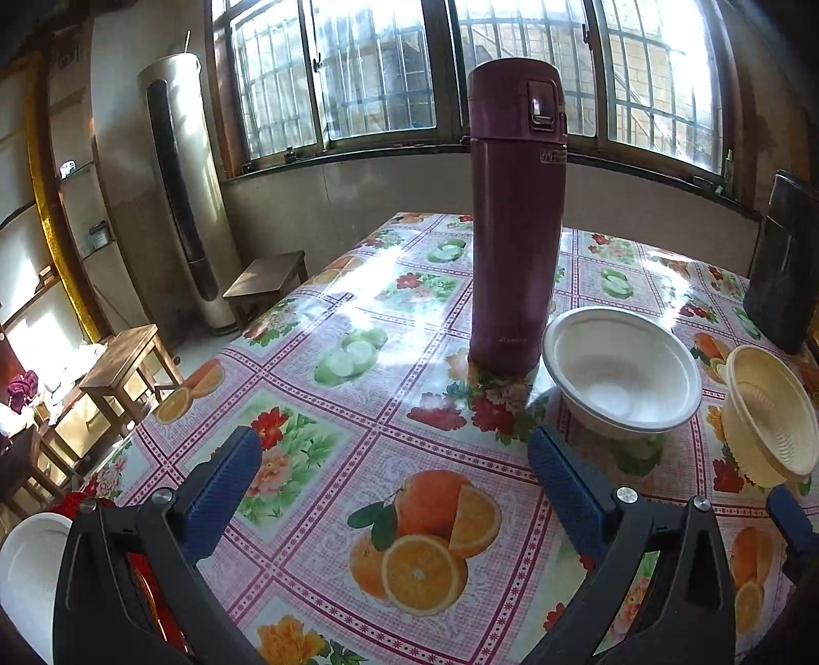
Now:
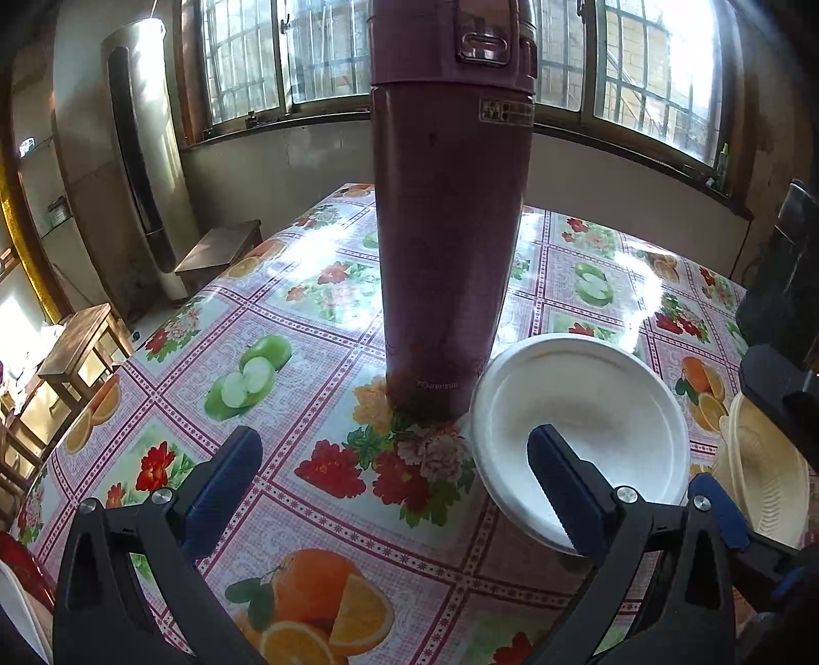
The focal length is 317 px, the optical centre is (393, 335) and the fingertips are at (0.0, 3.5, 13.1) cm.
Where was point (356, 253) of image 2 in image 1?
[424, 267]
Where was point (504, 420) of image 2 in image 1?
[564, 365]
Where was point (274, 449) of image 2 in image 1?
[387, 401]
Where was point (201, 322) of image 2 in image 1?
[299, 316]
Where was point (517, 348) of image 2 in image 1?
[567, 314]
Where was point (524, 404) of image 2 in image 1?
[575, 359]
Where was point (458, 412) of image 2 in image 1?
[527, 368]
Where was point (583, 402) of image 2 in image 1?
[617, 359]
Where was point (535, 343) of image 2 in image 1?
[578, 312]
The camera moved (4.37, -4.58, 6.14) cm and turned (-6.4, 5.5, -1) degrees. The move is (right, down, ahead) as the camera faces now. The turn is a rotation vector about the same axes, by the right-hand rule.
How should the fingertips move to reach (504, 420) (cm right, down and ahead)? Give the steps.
Match in image 1: (564, 365)
Lens distortion: large, but it mostly cancels out here
Corrected for the turn = (564, 365) rotated by (6.4, -5.5, 1) degrees = (526, 332)
Shift in y = 332 - 420 = -88 px
Pixels from centre = 332 - 335 = -3 px
Depth = (focal length * move down - pixels from centre * move ahead) / shift = (317 * (-4.58) - (-3) * 6.14) / (-88) = (-1451.86 - (-18.42)) / (-88) = -1433.44 / (-88) = 16.3 cm
Right of the camera ≈ 6.1 cm
Down from the camera ≈ 4.7 cm
From the fingertips = (right, down, depth) - fingertips = (6.1, 4.7, 16.3) - (0.0, 3.5, 13.1) = (6.1, 1.2, 3.2) cm
Would the fingertips close on that exact spot? no
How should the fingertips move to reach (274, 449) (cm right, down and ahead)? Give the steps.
Match in image 1: (387, 401)
Lens distortion: too large to triangulate
Estimated depth ≈ 17.2 cm
Right of the camera ≈ -7.1 cm
Down from the camera ≈ 6.8 cm
From the fingertips = (right, down, depth) - fingertips = (-7.1, 6.8, 17.2) - (0.0, 3.5, 13.1) = (-7.1, 3.3, 4.1) cm
Would the fingertips close on that exact spot? no
